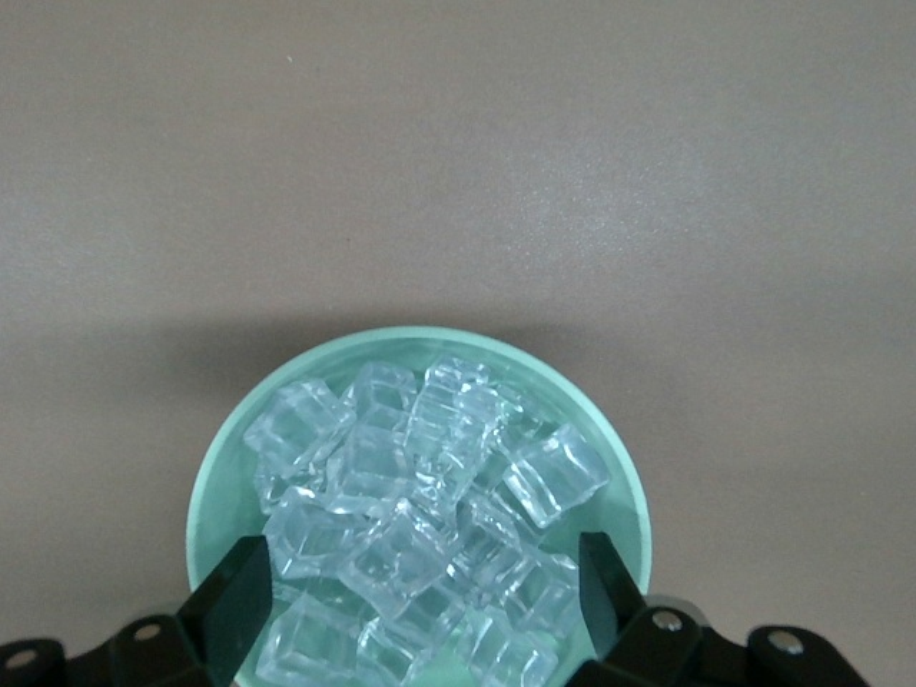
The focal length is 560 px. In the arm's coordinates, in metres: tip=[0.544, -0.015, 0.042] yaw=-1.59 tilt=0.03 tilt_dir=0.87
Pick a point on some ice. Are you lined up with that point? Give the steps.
Ice: pixel (424, 528)
Where the gripper would land: (427, 529)
Offset right in the image ≈ -0.001 m
Offset up in the image ≈ 0.000 m
Image right, in the arm's axes = (cos(yaw), sin(yaw)) = (cos(-1.59), sin(-1.59)) = (-0.019, -1.000)
Image up, in the arm's axes = (-sin(yaw), cos(yaw)) = (1.000, -0.019)
Move = offset right × image right + offset up × image up = -0.001 × (-0.019, -1.000) + 0.000 × (1.000, -0.019) = (0.000, 0.001) m
Target = tip + move = (0.544, -0.015) + (0.000, 0.001) = (0.544, -0.014) m
Distance to move = √(0.000² + 0.001²) = 0.001 m
Lined up (within 0.02 m)? 0.001 < 0.02, so yes
